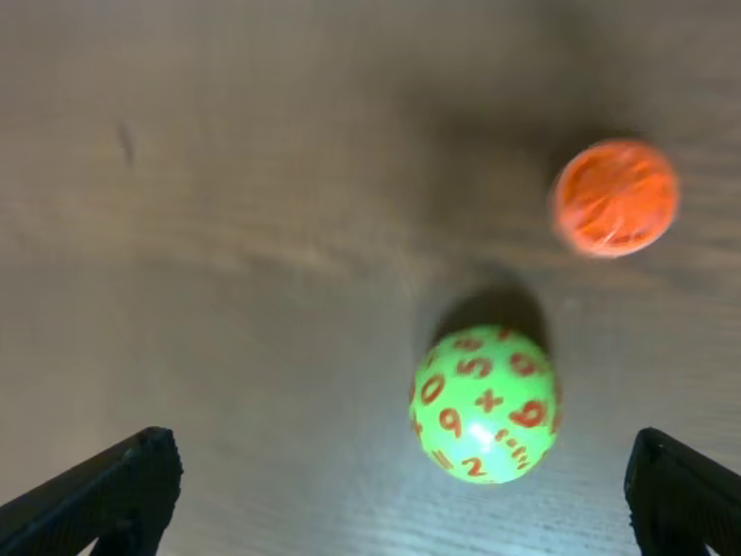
width across the ball near (485, 403) (millimetres) ... 61
width across the orange spoked round toy near (615, 195) (millimetres) ... 57
distance the orange spoked round toy near (615, 195) to the ball near (485, 403) (millimetres) ... 112
more remote of the ball near (485, 403) and the orange spoked round toy near (615, 195) ... orange spoked round toy
